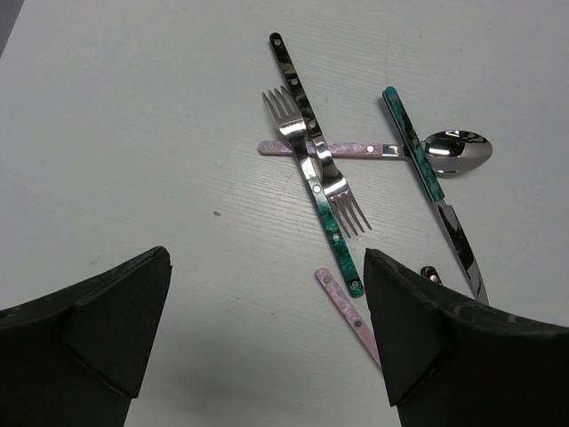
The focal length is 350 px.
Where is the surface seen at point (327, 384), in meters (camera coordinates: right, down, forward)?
(0.044, 0.146, 0.303)

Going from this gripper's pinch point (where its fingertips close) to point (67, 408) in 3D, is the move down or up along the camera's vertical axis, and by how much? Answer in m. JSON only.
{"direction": "down", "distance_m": 0.028}

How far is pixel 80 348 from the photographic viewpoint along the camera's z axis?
8.3 cm

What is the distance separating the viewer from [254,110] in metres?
0.335

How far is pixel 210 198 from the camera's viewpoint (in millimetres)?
324

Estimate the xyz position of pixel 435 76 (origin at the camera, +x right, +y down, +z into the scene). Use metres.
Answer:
(0.157, -0.139, 0.344)

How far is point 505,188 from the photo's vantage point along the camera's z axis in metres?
0.330

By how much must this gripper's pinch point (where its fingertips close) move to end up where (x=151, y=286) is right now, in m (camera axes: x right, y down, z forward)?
(-0.041, 0.009, -0.021)

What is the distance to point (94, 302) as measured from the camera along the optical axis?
0.089 m

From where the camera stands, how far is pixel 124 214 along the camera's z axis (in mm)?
321

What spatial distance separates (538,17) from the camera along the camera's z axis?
0.355 metres

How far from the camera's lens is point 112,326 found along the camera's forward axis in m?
0.099

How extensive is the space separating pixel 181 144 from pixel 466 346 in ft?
1.008

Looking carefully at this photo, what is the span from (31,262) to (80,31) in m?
0.231

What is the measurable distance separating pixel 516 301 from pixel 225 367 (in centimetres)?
27.0

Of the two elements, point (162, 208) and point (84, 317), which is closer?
point (84, 317)

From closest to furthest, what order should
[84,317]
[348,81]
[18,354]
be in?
[18,354], [84,317], [348,81]

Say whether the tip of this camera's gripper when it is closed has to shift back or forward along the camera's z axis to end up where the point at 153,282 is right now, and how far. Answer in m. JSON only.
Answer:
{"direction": "back", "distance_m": 0.019}

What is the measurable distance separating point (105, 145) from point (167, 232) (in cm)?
10.4

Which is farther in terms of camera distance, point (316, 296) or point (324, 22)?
point (324, 22)

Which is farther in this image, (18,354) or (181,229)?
(181,229)

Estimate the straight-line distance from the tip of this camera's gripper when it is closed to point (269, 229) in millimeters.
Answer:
171

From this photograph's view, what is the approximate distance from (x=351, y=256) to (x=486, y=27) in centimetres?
27.5

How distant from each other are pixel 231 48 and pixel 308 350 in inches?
11.68

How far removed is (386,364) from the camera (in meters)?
0.117

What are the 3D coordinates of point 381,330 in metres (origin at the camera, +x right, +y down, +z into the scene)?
(0.037, 0.040, 0.122)

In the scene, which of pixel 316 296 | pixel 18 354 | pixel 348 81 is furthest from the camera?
pixel 348 81
